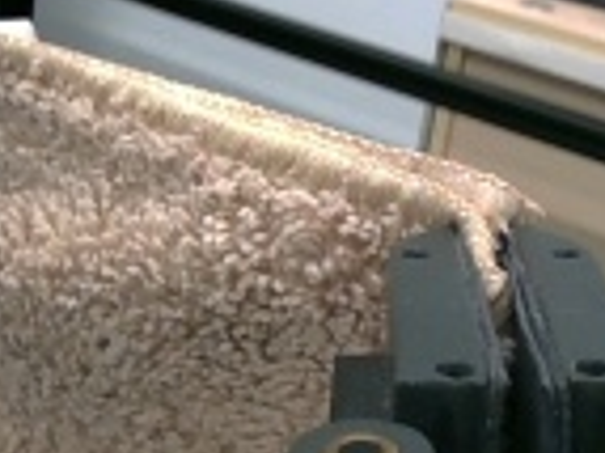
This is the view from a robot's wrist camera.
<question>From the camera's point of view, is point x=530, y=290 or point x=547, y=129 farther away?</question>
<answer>Looks like point x=547, y=129.</answer>
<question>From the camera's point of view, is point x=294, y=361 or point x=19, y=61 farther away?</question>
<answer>Looks like point x=19, y=61.</answer>
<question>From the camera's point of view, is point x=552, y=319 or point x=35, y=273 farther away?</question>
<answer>Looks like point x=35, y=273.</answer>
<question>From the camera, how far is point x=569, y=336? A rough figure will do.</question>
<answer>Somewhere near 8 centimetres.</answer>
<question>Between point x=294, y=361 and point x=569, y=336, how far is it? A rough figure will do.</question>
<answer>Roughly 5 centimetres.</answer>
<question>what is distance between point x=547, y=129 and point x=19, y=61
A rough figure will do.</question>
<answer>Around 90 centimetres.</answer>
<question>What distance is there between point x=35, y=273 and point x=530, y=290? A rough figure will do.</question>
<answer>Best guess: 9 centimetres.</answer>
